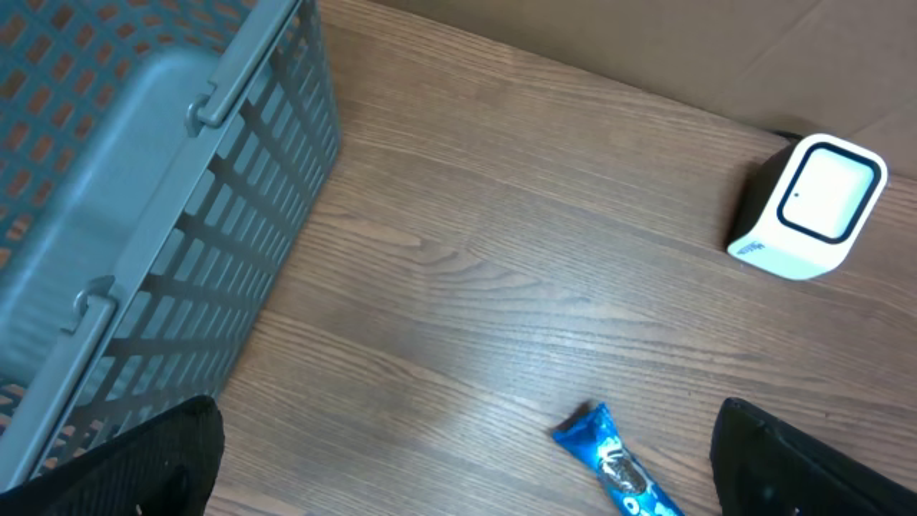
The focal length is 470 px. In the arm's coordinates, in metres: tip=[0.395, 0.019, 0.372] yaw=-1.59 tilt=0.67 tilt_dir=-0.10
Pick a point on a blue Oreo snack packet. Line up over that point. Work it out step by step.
Blue Oreo snack packet: at (591, 439)
Where the gripper would land: (433, 374)
Offset right in the picture ≈ 0.146 m
Offset up in the picture ≈ -0.056 m
Picture right, in the arm's axes = (cos(yaw), sin(yaw)) = (cos(-1.59), sin(-1.59)) = (-0.019, -1.000)
Picture up, in the arm's axes = (-sin(yaw), cos(yaw)) = (1.000, -0.019)
Move = offset right × picture right + offset up × picture up = 0.146 × (-0.019, -1.000) + (-0.056) × (1.000, -0.019) = (-0.059, -0.145) m
Target = tip + move = (0.395, 0.019) + (-0.059, -0.145) = (0.336, -0.126) m
Length of the move = √((-0.059)² + (-0.145)²) = 0.157 m
Lined up already (within 0.02 m)? 0.157 ≥ 0.02, so no
